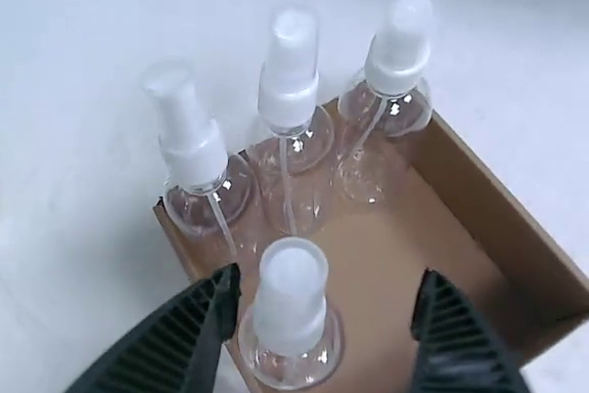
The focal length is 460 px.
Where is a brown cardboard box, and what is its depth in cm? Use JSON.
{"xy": [456, 223], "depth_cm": 28.4}
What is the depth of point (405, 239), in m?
0.28
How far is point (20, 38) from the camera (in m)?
0.35
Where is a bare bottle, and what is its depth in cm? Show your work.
Location: (386, 107)
Edge pixels: (352, 82), (431, 116)
Apparent size = √((431 - 352)² + (116 - 82)²) = 86 px
True size ≈ 4.3 cm
Depth = focal length × true size / apparent size = 460 × 4.3 / 86 = 23.0 cm
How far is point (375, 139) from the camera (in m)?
0.24
